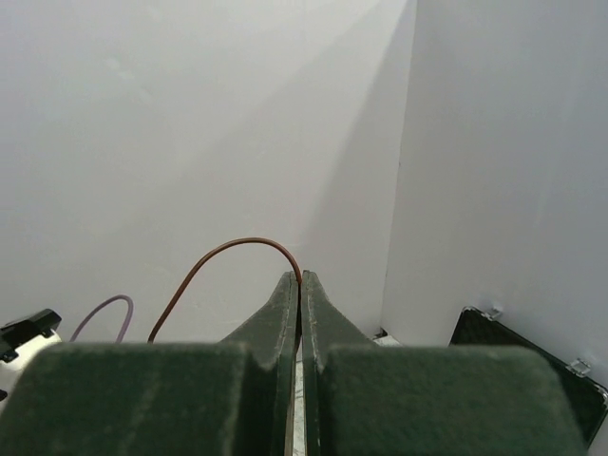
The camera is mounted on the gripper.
### please estimate depth for the surface at (433, 102)
Report lengths in cm. Leave out the unit.
87.4

### If I'm looking through this camera, how far away is the surface at (364, 280) (cm)? Leave out the unit.
108.4

### Depth to the surface at (430, 324), please. Report lengths in cm. Leave out the unit.
98.4

### Which has more distance from the camera: the surface at (123, 381) or the surface at (483, 61)?
surface at (483, 61)

### Need depth of the surface at (466, 85) from the camera. Report lengths in cm. Leave out the unit.
79.2

### Tell me the distance between the surface at (483, 61) and the surface at (430, 324). Report lengths in cm. Leave out the unit.
63.6

